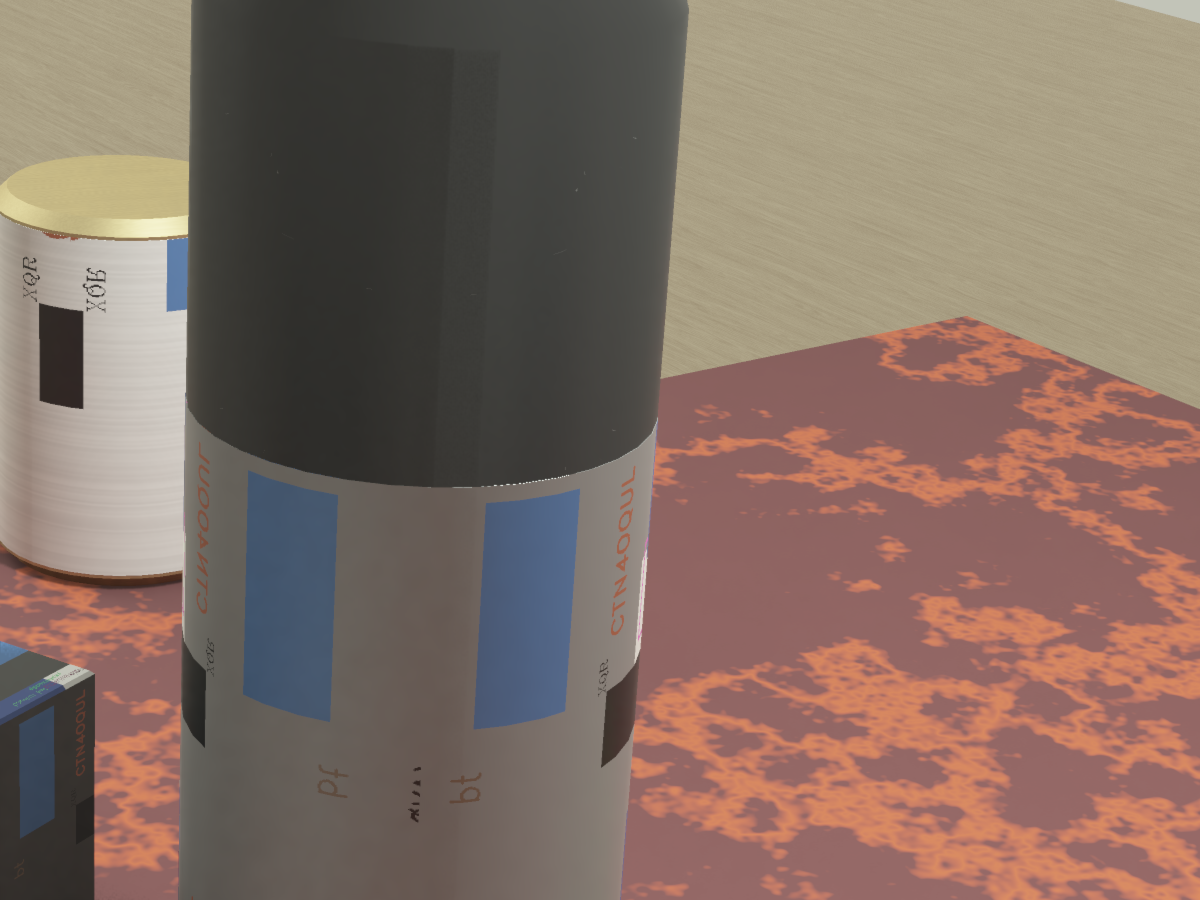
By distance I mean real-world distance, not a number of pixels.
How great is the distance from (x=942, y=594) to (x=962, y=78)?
4397 millimetres

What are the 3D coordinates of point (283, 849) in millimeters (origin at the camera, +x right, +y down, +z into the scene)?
(-58, 73, 524)

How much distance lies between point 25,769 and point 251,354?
13.6cm

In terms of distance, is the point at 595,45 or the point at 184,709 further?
the point at 184,709

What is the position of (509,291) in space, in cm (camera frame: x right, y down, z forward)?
(-1.5, -2.7, 48.4)

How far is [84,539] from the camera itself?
0.813m

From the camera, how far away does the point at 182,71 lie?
15.847 ft

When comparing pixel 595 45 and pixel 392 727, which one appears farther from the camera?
pixel 392 727

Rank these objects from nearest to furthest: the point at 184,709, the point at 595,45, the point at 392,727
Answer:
the point at 595,45, the point at 392,727, the point at 184,709

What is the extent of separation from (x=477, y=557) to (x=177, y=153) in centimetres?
392.6

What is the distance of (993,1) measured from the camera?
5822mm

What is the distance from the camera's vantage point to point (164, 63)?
487.4 cm

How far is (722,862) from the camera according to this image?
0.694 m

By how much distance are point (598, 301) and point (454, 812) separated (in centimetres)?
9.8

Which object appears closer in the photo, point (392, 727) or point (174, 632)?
point (392, 727)

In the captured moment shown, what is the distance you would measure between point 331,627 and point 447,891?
0.056 meters

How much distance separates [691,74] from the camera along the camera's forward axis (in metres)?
5.051

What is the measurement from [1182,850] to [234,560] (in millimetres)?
304

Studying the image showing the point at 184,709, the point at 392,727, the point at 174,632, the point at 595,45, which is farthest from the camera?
the point at 174,632

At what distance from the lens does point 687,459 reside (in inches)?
37.31

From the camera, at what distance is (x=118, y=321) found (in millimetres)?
790

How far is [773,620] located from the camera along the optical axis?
83.0cm

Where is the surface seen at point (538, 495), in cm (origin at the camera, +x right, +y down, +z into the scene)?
(-1.1, 0.8, 50.1)
